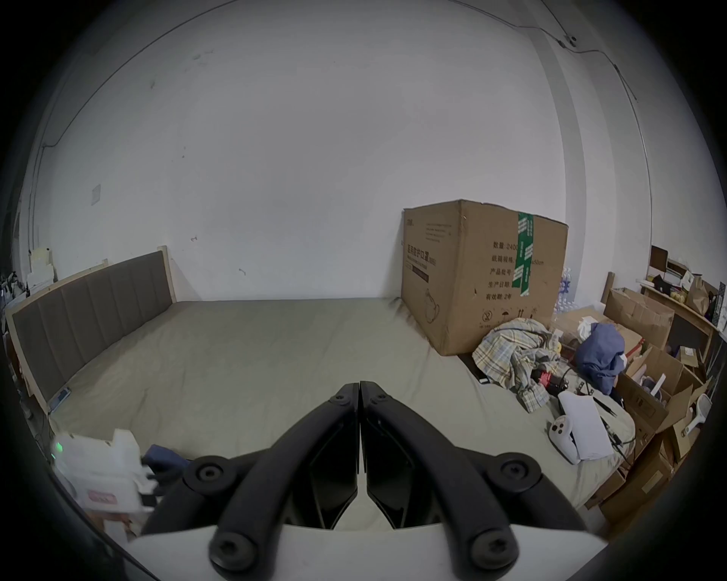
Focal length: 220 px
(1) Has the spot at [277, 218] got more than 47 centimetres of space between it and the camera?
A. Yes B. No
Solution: A
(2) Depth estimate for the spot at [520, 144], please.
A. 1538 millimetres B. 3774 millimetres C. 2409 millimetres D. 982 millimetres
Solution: D
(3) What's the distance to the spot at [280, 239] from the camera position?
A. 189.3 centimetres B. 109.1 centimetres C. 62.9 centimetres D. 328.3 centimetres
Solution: B
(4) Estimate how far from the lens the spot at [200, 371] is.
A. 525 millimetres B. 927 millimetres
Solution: A
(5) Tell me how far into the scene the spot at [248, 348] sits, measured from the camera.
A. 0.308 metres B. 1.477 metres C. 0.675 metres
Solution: C
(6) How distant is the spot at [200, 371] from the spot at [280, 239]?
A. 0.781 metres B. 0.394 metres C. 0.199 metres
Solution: A
